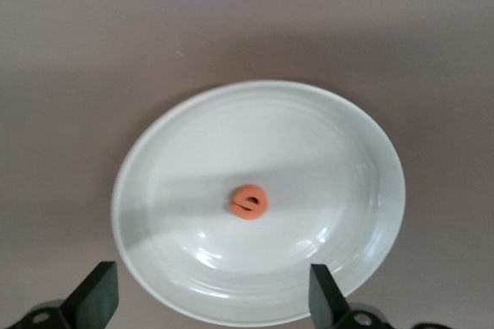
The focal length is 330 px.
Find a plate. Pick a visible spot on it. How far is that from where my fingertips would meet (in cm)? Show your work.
Where the fingertips would meet: at (216, 271), depth ≈ 16.4 cm
Plate: at (291, 139), depth ≈ 22.2 cm
Ahead = object depth - fingertip depth = 22.2 - 16.4 = 5.8 cm
Right of the fingertips ≈ 4.7 cm
Down from the fingertips ≈ -6.8 cm
Straight-line distance = √(ahead² + right² + down²) = √(5.8² + 4.7² + (-6.8)²) = 10.1 cm
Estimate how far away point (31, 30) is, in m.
0.19
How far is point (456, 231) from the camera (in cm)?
26.8
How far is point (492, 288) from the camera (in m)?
0.30
